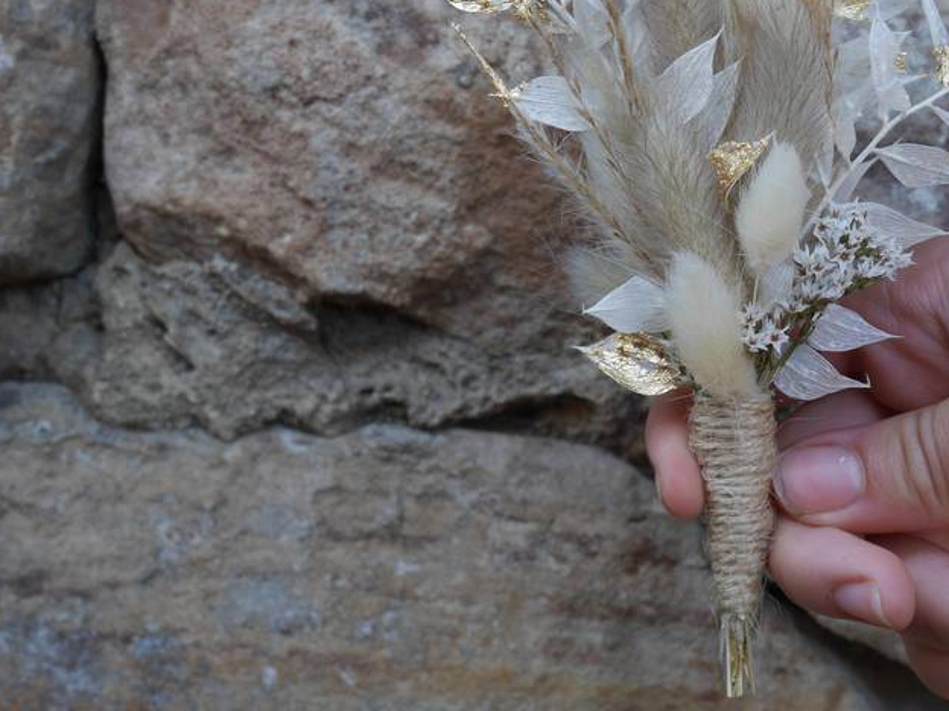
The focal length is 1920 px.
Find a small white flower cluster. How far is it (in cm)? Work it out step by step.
Location: (825, 275)
Opposite edges: (744, 345), (879, 230)
Span in pixels = √((879 − 744)² + (345 − 230)²) = 177 px
Physical span ≈ 3.7 cm
Depth = focal length × physical span / span in pixels = 1920 × 3.7 / 177 = 40.1 cm
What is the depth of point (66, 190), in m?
0.47
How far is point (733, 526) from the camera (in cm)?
41.4
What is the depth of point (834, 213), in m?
0.40
